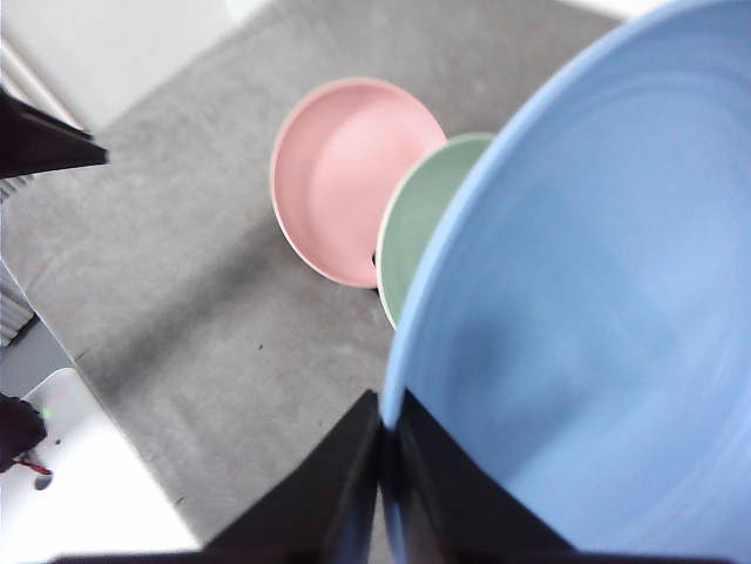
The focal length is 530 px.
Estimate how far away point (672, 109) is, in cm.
14.6
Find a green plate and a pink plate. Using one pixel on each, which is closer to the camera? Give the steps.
Green plate: at (424, 194), depth ≈ 43.8 cm
Pink plate: at (356, 134), depth ≈ 53.3 cm
Compare the depths: 43.8 < 53.3
Answer: green plate
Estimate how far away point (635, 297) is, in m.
0.17
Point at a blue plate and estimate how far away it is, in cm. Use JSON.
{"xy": [575, 331], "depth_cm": 16.5}
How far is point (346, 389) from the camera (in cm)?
51.5
